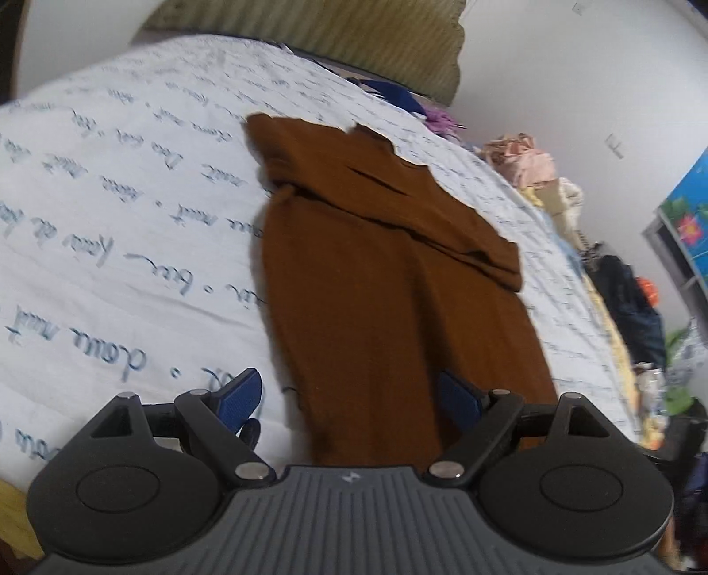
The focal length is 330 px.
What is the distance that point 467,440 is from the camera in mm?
68

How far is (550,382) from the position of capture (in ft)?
1.123

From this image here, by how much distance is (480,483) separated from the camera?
0.053 meters

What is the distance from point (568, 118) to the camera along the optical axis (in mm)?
1685

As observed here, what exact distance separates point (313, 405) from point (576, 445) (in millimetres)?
147

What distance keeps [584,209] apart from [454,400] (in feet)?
7.875

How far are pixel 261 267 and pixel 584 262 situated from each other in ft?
3.943

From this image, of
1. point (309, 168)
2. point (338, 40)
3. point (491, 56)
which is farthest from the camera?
point (491, 56)

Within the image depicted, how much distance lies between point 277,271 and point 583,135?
95.73 inches

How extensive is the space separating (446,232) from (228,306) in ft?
1.002

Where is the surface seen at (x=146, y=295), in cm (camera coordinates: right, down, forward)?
(-12.3, 0.2, 17.0)

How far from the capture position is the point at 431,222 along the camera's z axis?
407mm

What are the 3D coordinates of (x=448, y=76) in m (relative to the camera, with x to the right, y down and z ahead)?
(0.653, -1.455, 1.803)

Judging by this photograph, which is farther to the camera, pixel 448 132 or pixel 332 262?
pixel 448 132

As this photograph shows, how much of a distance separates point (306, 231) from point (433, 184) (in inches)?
13.15

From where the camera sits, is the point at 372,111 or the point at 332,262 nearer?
the point at 332,262

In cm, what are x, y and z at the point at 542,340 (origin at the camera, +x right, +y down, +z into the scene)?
(28.0, 7.1, 42.1)

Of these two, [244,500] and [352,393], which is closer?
[244,500]

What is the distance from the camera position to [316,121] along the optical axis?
45.7cm

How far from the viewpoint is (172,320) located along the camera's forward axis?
0.172m

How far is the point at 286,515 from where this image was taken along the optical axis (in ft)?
0.148

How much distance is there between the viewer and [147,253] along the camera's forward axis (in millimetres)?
187

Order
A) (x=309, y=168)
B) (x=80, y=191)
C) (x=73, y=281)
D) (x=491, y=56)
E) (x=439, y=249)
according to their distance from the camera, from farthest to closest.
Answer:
(x=491, y=56) → (x=439, y=249) → (x=309, y=168) → (x=80, y=191) → (x=73, y=281)
